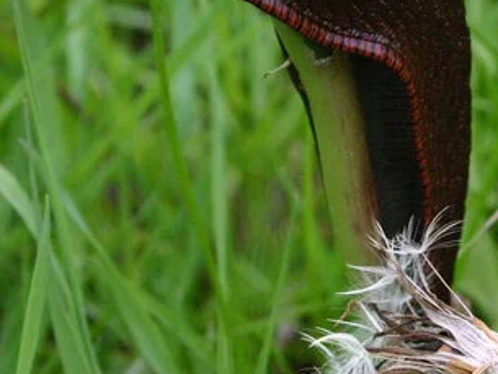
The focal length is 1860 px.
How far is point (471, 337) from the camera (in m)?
0.226
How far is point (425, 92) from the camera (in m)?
0.227
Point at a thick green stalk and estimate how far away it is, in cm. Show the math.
Location: (338, 144)
Opposite edges: (286, 26), (366, 262)
Span in pixels = √((366 - 286)² + (262 - 26)²) = 249 px
Physical span ≈ 3.1 cm
Distance from the camera = focal length · physical span / span in pixels = 1860 · 3.1 / 249 = 23.2 cm
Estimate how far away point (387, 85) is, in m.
0.227
